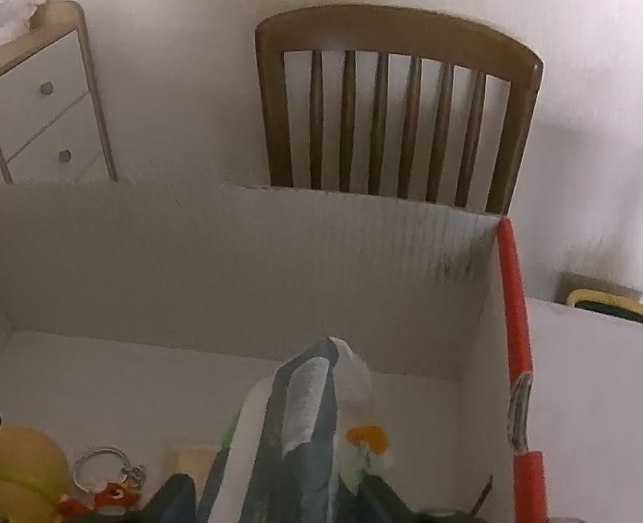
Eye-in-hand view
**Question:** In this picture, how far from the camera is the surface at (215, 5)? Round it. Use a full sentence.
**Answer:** The surface at (215, 5) has a depth from the camera of 0.89 m.

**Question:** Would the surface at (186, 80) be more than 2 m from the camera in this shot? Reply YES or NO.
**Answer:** NO

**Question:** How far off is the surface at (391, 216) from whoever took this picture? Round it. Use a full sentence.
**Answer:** From where the picture was taken, the surface at (391, 216) is about 0.24 m away.

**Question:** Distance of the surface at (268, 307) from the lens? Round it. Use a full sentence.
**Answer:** From the lens, the surface at (268, 307) is about 0.28 m away.

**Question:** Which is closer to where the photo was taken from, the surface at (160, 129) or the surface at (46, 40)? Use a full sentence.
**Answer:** In the depth comparison of the surface at (160, 129) and the surface at (46, 40), the closer one is the surface at (46, 40).

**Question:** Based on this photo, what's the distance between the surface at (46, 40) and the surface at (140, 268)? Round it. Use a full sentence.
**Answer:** The straight-line distance between the surface at (46, 40) and the surface at (140, 268) is 0.76 m.

